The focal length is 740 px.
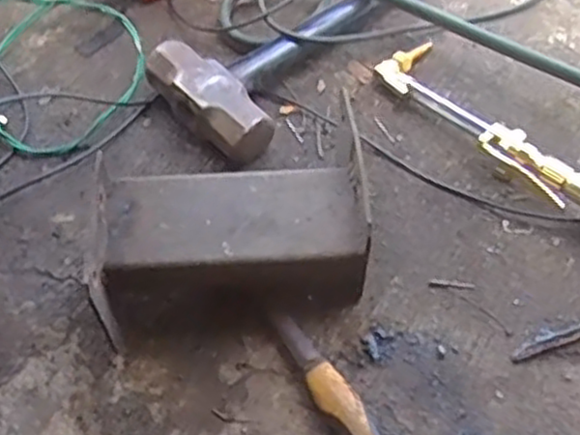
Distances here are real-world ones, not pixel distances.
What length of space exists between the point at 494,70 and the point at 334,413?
1.446ft

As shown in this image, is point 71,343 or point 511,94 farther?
point 511,94

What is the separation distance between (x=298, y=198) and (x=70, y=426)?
11.12 inches

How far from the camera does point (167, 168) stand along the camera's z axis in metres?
0.79

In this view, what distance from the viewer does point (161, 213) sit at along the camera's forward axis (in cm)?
65.5

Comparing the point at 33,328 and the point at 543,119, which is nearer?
the point at 33,328

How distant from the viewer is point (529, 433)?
63.9cm

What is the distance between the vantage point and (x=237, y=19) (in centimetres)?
91.1

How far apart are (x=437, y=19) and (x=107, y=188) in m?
0.41

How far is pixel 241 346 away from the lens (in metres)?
0.68

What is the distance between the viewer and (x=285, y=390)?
0.67 m

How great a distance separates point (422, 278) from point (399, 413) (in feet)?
0.43

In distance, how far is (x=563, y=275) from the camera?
2.325 feet

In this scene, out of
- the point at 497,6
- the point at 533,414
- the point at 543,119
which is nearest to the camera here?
the point at 533,414

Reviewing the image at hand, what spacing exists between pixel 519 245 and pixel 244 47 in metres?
0.39

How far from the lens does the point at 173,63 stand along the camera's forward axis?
782 millimetres

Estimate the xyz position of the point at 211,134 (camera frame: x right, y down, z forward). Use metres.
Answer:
(-0.083, -0.087, 0.767)

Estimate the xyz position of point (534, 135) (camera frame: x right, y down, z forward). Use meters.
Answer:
(0.267, -0.090, 0.813)

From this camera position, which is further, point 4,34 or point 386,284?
point 4,34

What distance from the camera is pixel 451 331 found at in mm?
684

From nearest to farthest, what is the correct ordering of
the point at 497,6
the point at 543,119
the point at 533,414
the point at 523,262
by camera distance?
1. the point at 533,414
2. the point at 523,262
3. the point at 543,119
4. the point at 497,6

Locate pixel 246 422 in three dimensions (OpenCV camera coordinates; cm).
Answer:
(-3.9, 17.8, 65.3)

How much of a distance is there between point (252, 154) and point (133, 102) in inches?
6.28
